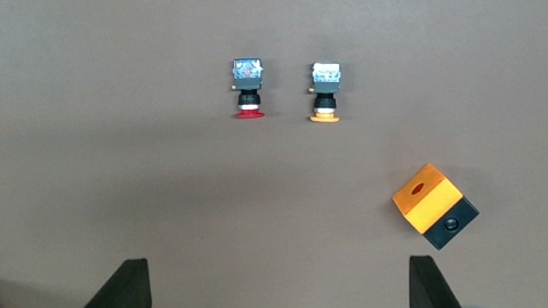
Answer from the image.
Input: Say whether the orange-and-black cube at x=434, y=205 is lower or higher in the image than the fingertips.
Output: higher
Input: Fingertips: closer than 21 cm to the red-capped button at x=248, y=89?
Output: nope
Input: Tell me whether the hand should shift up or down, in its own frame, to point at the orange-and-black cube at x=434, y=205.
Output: down
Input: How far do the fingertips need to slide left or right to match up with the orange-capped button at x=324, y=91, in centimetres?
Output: right 3.5 cm
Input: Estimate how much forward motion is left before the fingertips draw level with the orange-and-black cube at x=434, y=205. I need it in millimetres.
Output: around 369 mm
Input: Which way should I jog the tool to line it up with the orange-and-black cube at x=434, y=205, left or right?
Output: right
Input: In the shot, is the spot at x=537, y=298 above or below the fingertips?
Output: below
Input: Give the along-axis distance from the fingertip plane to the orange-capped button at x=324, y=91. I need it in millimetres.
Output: around 414 mm
